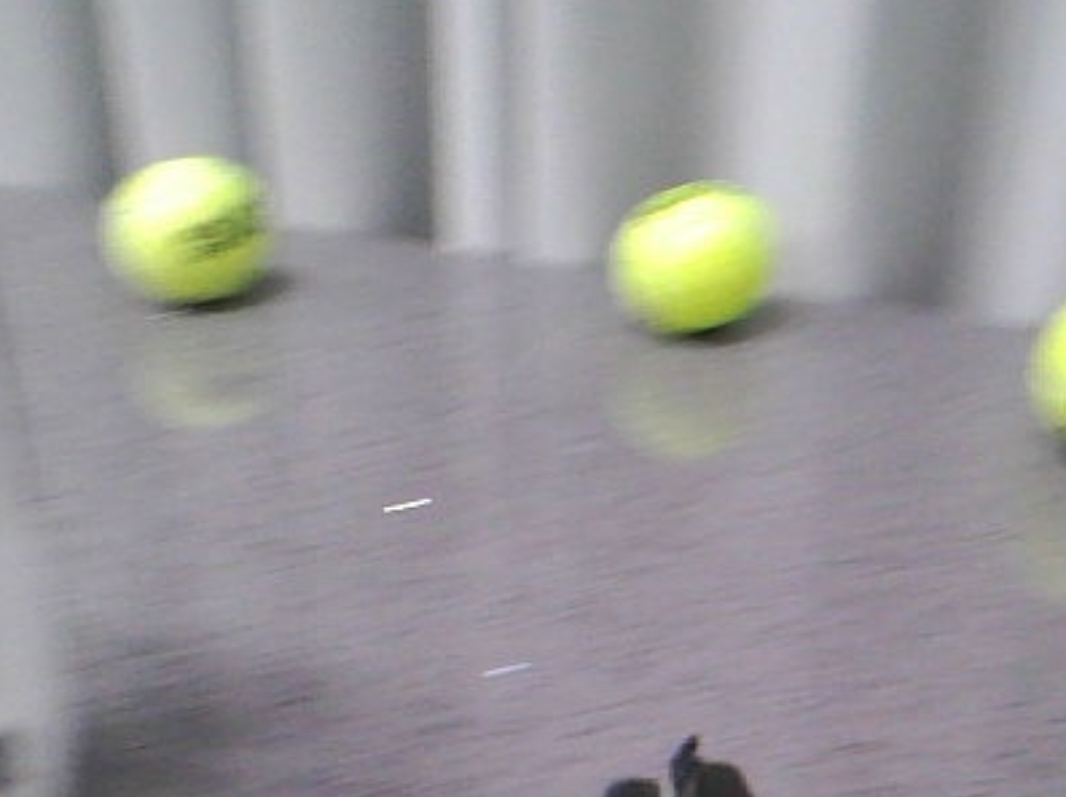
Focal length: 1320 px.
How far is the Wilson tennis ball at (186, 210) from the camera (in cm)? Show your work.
True span ≈ 6.6 cm
Opposite edges: (186, 159), (186, 301)
Span in the image = 301 - 159 = 142 px
Distance = focal length · true span / span in the image = 1320 · 6.6 / 142 = 61.4 cm
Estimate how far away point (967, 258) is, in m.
0.666
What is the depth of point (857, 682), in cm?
38.0
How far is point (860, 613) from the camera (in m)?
0.413
